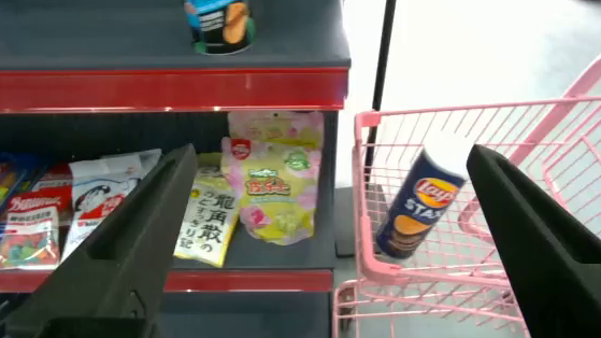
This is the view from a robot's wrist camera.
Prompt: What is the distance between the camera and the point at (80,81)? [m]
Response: 0.342 meters

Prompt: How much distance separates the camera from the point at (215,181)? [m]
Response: 0.755 meters

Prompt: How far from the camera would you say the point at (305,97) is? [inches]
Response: 13.7 inches

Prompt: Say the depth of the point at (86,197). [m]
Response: 0.708 meters

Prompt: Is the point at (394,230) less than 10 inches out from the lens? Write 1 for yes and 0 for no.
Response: 0

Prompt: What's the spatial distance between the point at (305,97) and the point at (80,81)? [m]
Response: 0.220 meters

